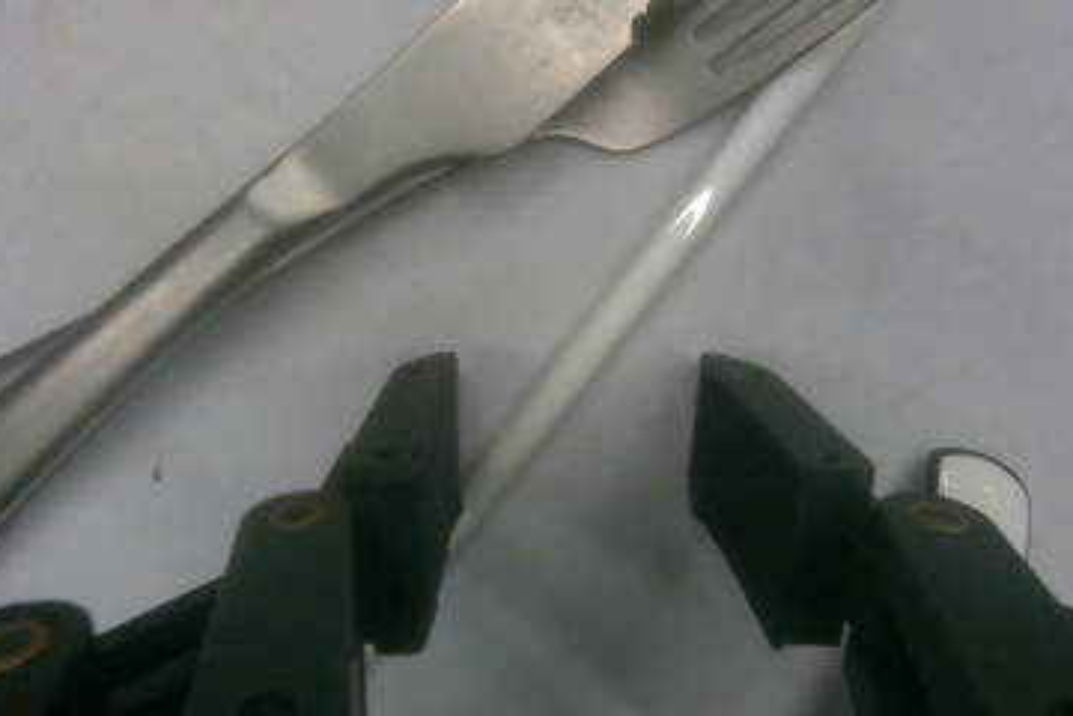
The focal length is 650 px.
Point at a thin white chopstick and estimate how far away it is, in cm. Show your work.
Pixel: (633, 281)
Endpoints: (468, 505), (824, 45)
Size in pixels = sqrt((824 - 468)^2 + (505 - 45)^2) = 582 px
Physical size ≈ 9.6 cm
Depth = focal length * physical size / size in pixels = 650 * 9.6 / 582 = 10.7 cm
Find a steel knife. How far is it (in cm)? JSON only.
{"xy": [380, 147], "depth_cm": 9.4}
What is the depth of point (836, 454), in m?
0.068
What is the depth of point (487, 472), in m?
0.109
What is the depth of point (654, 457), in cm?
10.9
